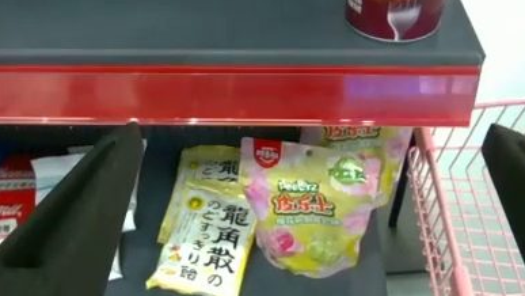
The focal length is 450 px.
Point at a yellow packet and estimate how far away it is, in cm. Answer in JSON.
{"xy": [206, 247], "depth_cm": 63.7}
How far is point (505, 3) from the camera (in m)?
2.088
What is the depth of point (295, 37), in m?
0.298
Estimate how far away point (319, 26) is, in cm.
30.7
